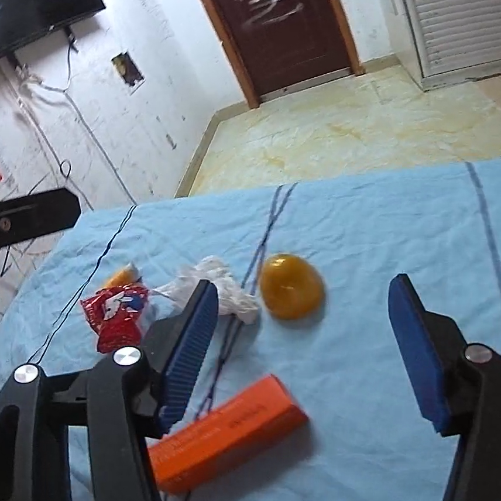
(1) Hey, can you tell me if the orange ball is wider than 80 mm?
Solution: nope
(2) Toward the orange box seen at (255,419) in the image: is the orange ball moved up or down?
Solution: down
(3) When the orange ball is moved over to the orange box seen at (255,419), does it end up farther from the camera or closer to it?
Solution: closer
